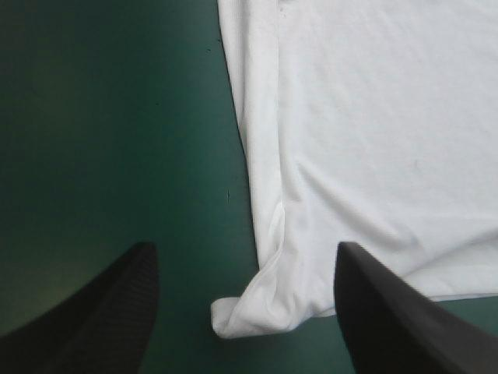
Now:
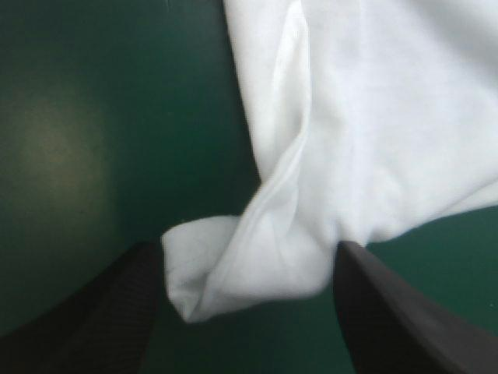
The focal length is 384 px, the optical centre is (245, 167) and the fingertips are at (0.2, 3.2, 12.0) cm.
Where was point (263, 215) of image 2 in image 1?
[259, 286]
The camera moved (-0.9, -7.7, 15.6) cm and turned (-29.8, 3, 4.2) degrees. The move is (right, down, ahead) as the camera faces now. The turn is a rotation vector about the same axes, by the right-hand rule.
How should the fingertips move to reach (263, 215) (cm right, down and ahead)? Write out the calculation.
In image 1: (259, 286)
Lens distortion: small
With the camera's turn undone = (259, 286) rotated by (29.8, -3, -4.2) degrees = (239, 81)
Parallax in y = 81 - 215 = -134 px
Pixels from centre = 81 - 167 = -86 px
Depth = (focal length * move down - pixels from centre * move ahead) / parallax = (384 * (-7.7) - (-86) * 15.6) / (-134) = (-2956.8 - (-1341.6)) / (-134) = -1615.2 / (-134) = 12.1 cm
Right of the camera = (x - centre x) * depth / focal length = (263 - 245) * 12.1 / 384 = 0.6 cm
Down from the camera = (y - centre y) * depth / focal length = (215 - 167) * 12.1 / 384 = 1.5 cm
Offset = (right, down, depth) - fingertips = (0.6, 1.5, 12.1) - (0.2, 3.2, 12.0) = (0.4, -1.7, 0.1) cm
Between the fingers? maybe
